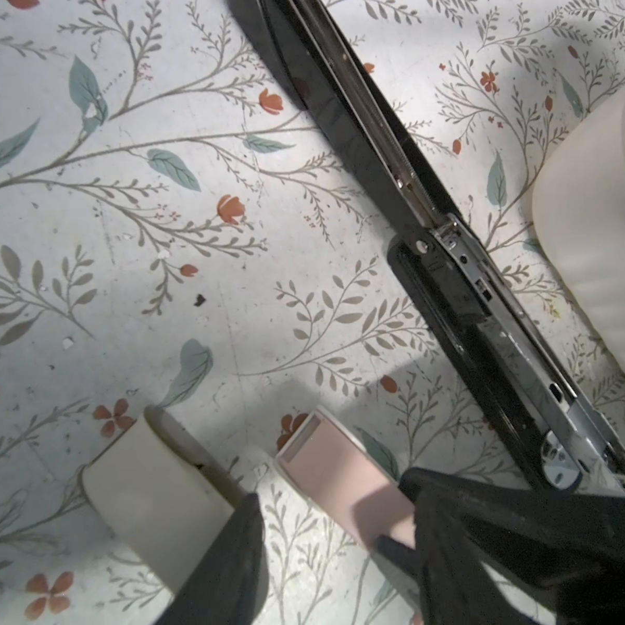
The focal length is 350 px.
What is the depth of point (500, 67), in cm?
21.6
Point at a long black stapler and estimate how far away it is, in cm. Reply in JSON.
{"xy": [560, 439], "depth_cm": 16.5}
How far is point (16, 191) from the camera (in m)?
0.127
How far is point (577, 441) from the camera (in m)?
0.158
